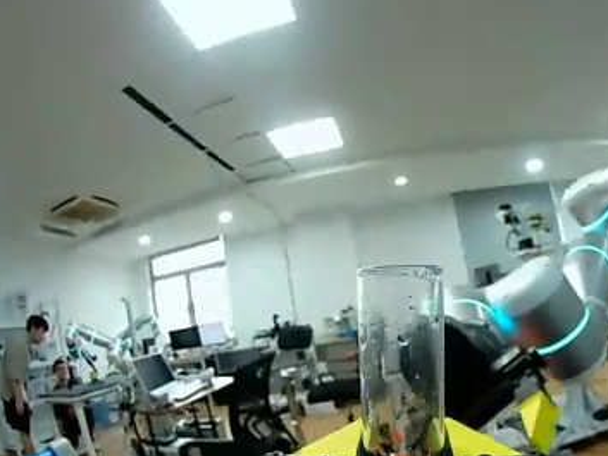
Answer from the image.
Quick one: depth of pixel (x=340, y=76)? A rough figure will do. 248 centimetres
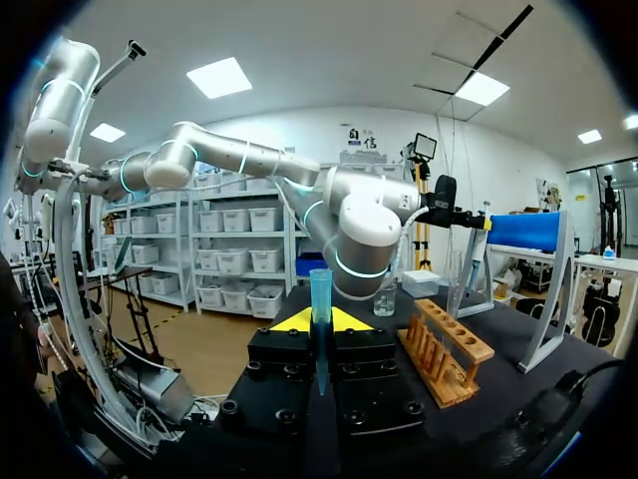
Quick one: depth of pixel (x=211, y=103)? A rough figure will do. 210 centimetres
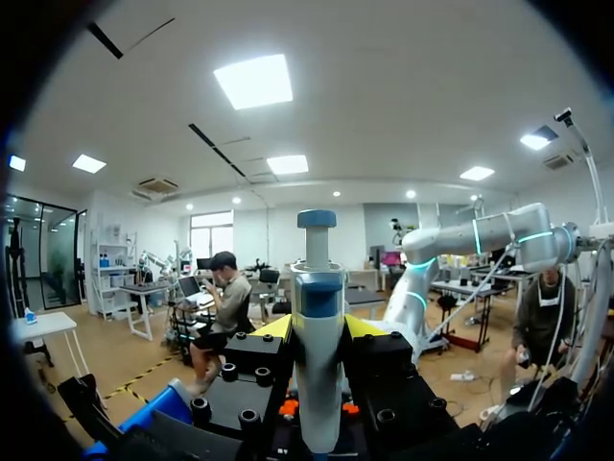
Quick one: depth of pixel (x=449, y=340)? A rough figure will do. 194 centimetres
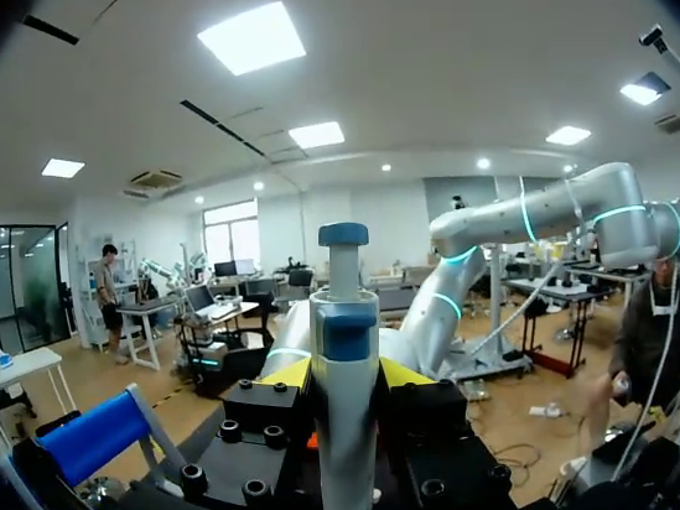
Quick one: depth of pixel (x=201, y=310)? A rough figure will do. 203 centimetres
